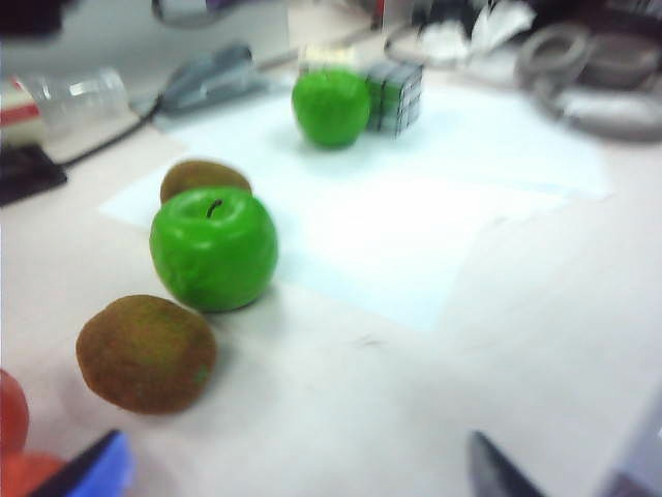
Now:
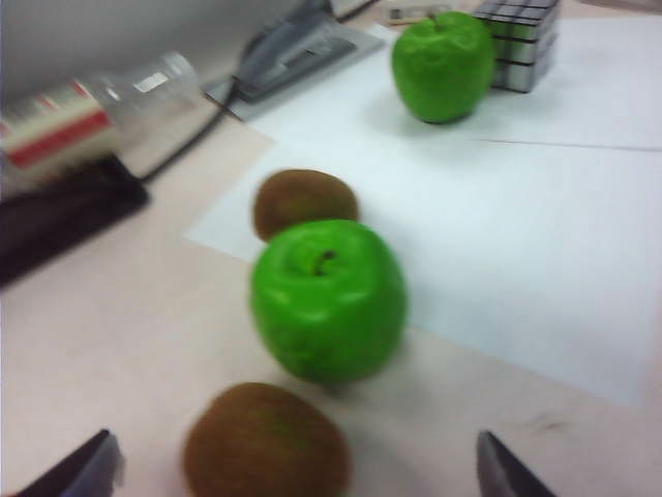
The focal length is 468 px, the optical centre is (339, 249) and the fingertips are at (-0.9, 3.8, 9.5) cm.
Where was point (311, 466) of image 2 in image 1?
[187, 340]
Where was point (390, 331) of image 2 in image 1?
[262, 267]
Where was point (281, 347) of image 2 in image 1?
[172, 269]
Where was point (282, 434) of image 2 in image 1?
[166, 320]
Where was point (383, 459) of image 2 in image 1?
[245, 364]
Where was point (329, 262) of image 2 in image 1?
[218, 208]
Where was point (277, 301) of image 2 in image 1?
[174, 233]
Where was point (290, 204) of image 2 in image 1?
[194, 180]
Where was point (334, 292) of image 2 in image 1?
[219, 230]
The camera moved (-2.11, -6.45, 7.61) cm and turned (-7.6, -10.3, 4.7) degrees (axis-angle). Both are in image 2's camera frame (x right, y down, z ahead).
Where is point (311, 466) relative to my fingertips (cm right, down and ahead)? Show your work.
Same point in image 1: (187, 340)
Lens distortion: small
Without the rotation = (187, 340) rotated by (7.6, 10.3, -4.7) degrees = (283, 283)
Disparity in y = 283 - 466 = -183 px
Pixels from centre = 283 - 249 = 34 px
Depth = (focal length * move down - pixels from centre * move ahead) / disparity = (468 * (-6.45) - 34 * 7.61) / (-183) = (-3018.6 - 258.74) / (-183) = -3277.34 / (-183) = 17.9 cm
Right of the camera = (x - centre x) * depth / focal length = (311 - 339) * 17.9 / 468 = -1.1 cm
Down from the camera = (y - centre y) * depth / focal length = (466 - 249) * 17.9 / 468 = 8.3 cm
Offset = (right, down, depth) - fingertips = (-1.1, 8.3, 17.9) - (-0.9, 3.8, 9.5) = (-0.2, 4.5, 8.4) cm
Between the fingers? no
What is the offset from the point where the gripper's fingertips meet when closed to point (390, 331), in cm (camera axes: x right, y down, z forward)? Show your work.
Same point in image 1: (262, 267)
Lens distortion: small
Without the rotation = (262, 267) rotated by (7.6, 10.3, -4.7) degrees = (346, 208)
Disparity in y = 208 - 331 = -123 px
Pixels from centre = 208 - 249 = -41 px
Depth = (focal length * move down - pixels from centre * move ahead) / disparity = (468 * (-6.45) - (-41) * 7.61) / (-123) = (-3018.6 - (-312.01)) / (-123) = -2706.59 / (-123) = 22.0 cm
Right of the camera = (x - centre x) * depth / focal length = (390 - 339) * 22.0 / 468 = 2.4 cm
Down from the camera = (y - centre y) * depth / focal length = (331 - 249) * 22.0 / 468 = 3.9 cm
Offset = (right, down, depth) - fingertips = (2.4, 3.9, 22.0) - (-0.9, 3.8, 9.5) = (3.3, 0.1, 12.5) cm
Between the fingers? no
